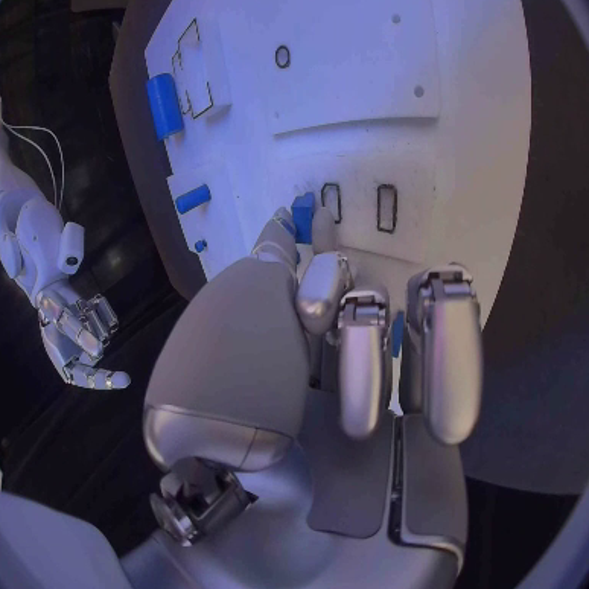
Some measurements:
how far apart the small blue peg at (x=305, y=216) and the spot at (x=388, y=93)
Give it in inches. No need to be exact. 3 in
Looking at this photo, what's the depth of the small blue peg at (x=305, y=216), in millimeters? 128 mm
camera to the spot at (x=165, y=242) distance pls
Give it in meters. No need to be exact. 0.42 m
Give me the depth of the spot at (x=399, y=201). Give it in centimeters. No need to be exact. 11 cm
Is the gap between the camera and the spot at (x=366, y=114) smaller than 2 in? no
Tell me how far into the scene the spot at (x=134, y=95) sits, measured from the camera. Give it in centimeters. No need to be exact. 23 cm
